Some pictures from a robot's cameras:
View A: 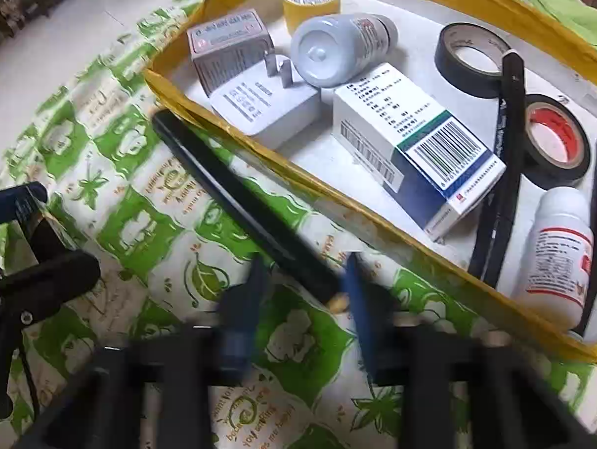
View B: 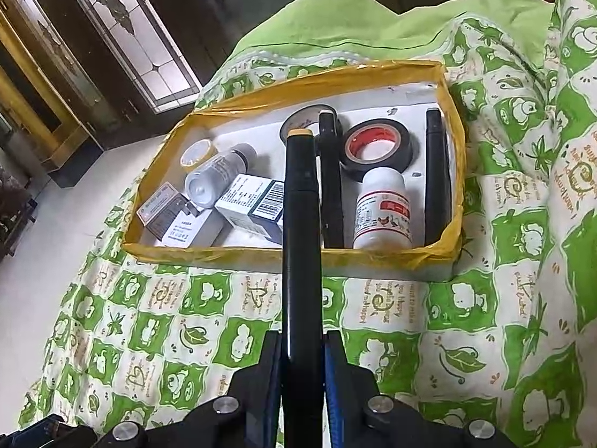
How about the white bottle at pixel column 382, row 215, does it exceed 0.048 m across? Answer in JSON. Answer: {"value": false}
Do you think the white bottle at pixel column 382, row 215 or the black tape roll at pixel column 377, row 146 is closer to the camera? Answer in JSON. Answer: {"value": "white bottle"}
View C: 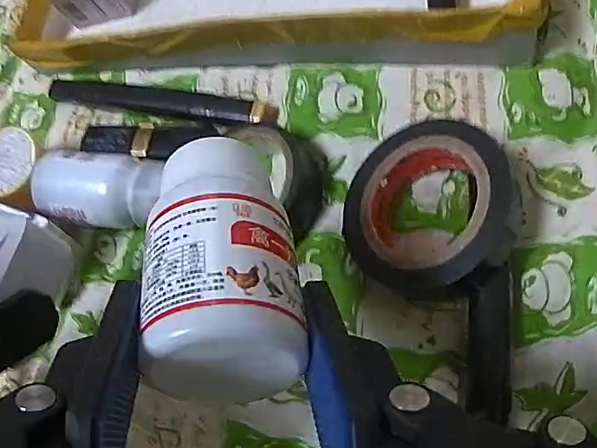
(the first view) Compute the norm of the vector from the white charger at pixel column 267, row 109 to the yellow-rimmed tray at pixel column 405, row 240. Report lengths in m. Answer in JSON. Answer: {"value_m": 0.086}
